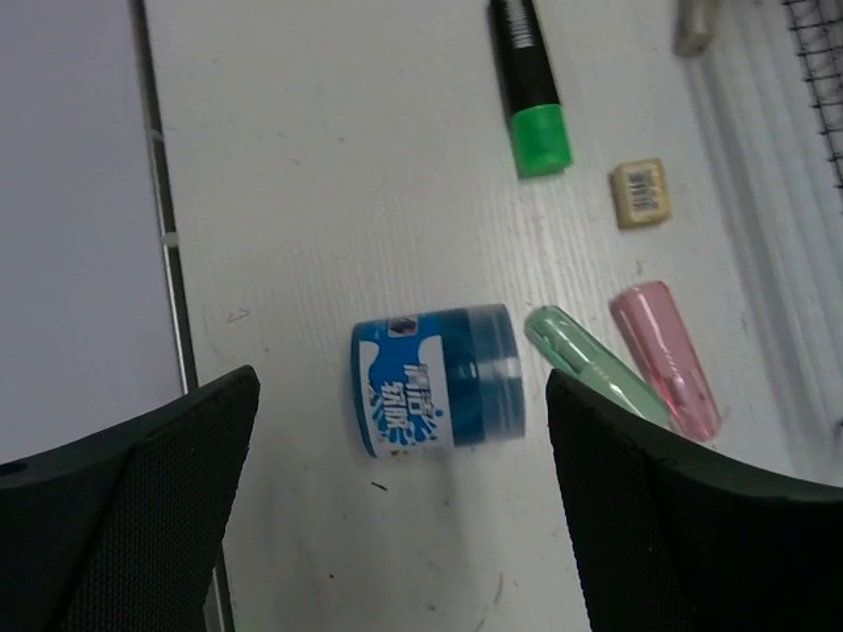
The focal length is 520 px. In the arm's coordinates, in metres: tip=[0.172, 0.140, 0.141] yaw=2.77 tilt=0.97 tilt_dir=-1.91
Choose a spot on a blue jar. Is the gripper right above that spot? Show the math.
Blue jar: pixel (437, 374)
Going straight down, the gripper lands at: (412, 377)
Error right in the image: about 0.010 m
Error up in the image: about 0.002 m
Image right, in the arm's axes = (cos(yaw), sin(yaw)) = (cos(2.77), sin(2.77)) = (-0.932, 0.363)
Image up, in the arm's axes = (-sin(yaw), cos(yaw)) = (-0.363, -0.932)
Move = error right * image right + error up * image up = 0.010 * (-0.932, 0.363) + 0.002 * (-0.363, -0.932) = (-0.010, 0.002) m
Goal = tip + move = (0.172, 0.140) + (-0.010, 0.002) = (0.162, 0.142) m
Distance to move = sqrt((-0.010)^2 + 0.002^2) = 0.010 m
Lined up (within 0.02 m)? 0.010 < 0.02, so yes
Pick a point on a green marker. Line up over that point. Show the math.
Green marker: pixel (536, 119)
Going straight down, the gripper lands at: (412, 377)
Error right in the image: about 0.060 m
Error up in the image: about 0.134 m
Image right, in the arm's axes = (cos(yaw), sin(yaw)) = (cos(2.77), sin(2.77)) = (-0.932, 0.363)
Image up, in the arm's axes = (-sin(yaw), cos(yaw)) = (-0.363, -0.932)
Move = error right * image right + error up * image up = 0.060 * (-0.932, 0.363) + 0.134 * (-0.363, -0.932) = (-0.105, -0.103) m
Goal = tip + move = (0.172, 0.140) + (-0.105, -0.103) = (0.067, 0.037) m
Distance to move = sqrt((-0.105)^2 + (-0.103)^2) = 0.147 m
Lined up already (within 0.02 m)? 0.147 >= 0.02, so no
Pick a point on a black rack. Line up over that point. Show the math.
Black rack: pixel (814, 20)
Going straight down, the gripper lands at: (412, 377)
Error right in the image: about 0.211 m
Error up in the image: about 0.194 m
Image right, in the arm's axes = (cos(yaw), sin(yaw)) = (cos(2.77), sin(2.77)) = (-0.932, 0.363)
Image up, in the arm's axes = (-sin(yaw), cos(yaw)) = (-0.363, -0.932)
Move = error right * image right + error up * image up = 0.211 * (-0.932, 0.363) + 0.194 * (-0.363, -0.932) = (-0.267, -0.104) m
Goal = tip + move = (0.172, 0.140) + (-0.267, -0.104) = (-0.095, 0.036) m
Distance to move = sqrt((-0.267)^2 + (-0.104)^2) = 0.287 m
Lined up already (within 0.02 m)? 0.287 >= 0.02, so no
